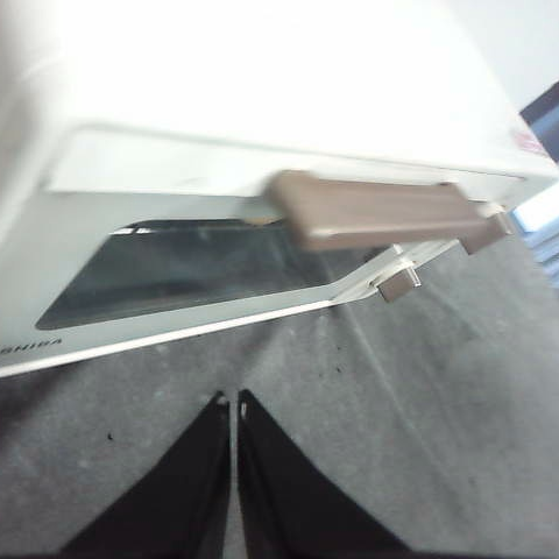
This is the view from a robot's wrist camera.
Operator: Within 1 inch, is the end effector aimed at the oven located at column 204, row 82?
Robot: No
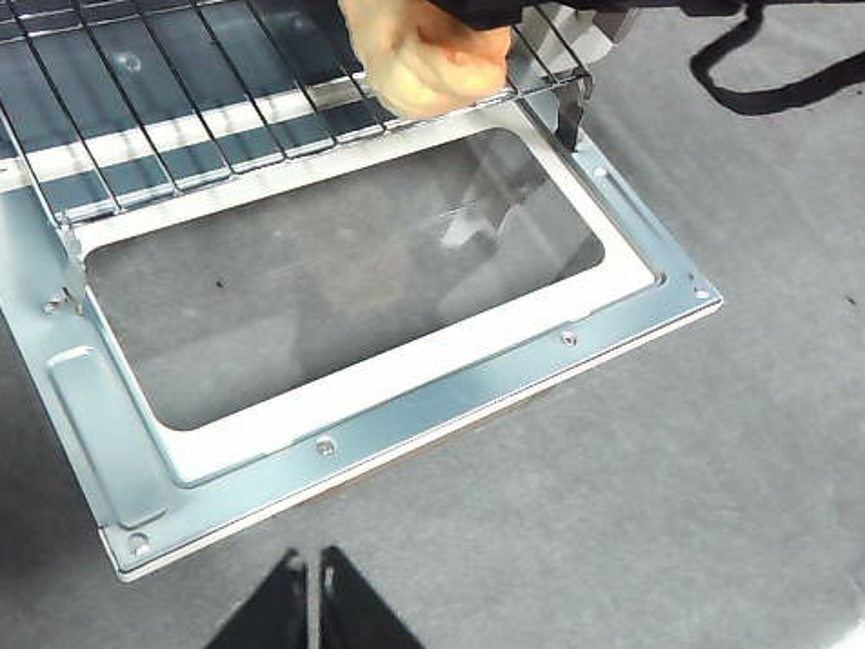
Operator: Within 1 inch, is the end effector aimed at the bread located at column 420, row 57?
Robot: No
